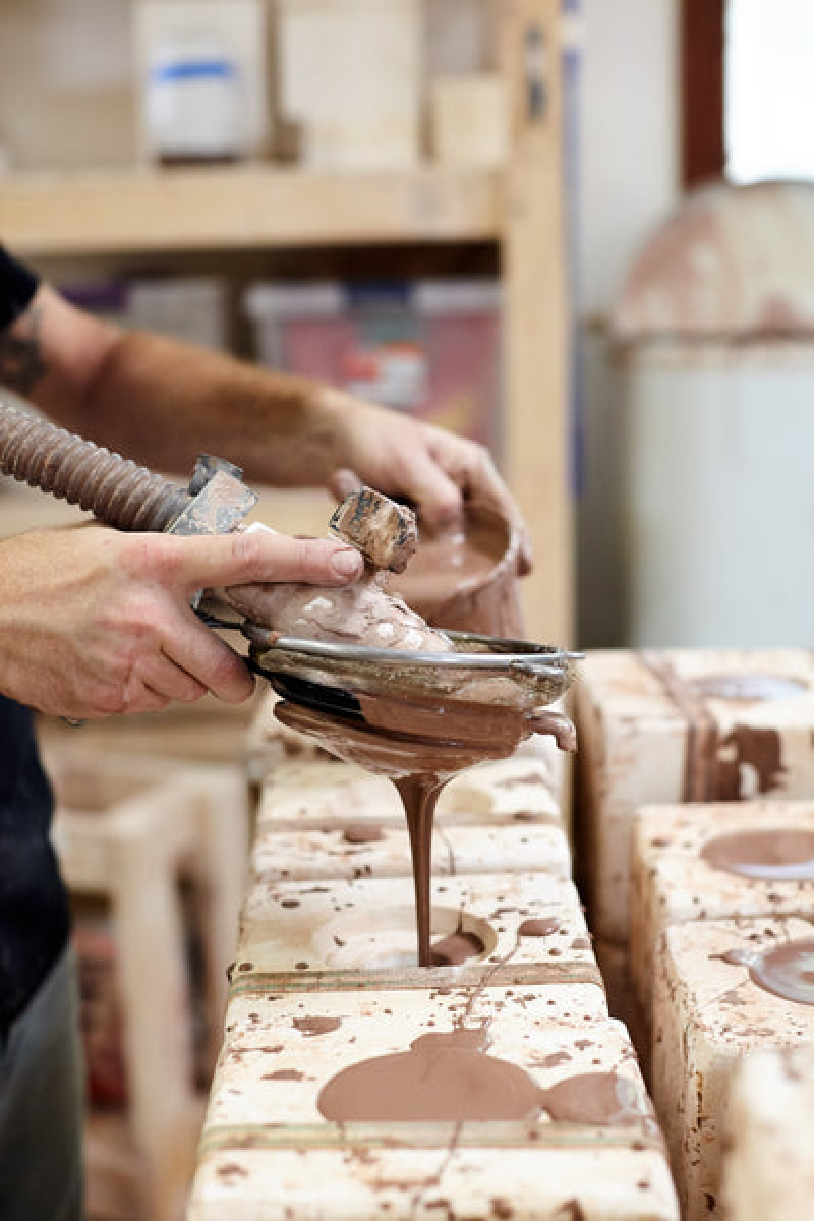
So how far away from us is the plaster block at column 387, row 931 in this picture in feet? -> 3.3 ft.
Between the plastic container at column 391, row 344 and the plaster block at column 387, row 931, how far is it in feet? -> 3.2 ft.
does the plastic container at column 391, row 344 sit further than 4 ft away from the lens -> Yep.
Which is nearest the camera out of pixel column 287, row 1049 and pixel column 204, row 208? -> Pixel column 287, row 1049.
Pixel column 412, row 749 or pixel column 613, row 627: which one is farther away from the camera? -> Pixel column 613, row 627.
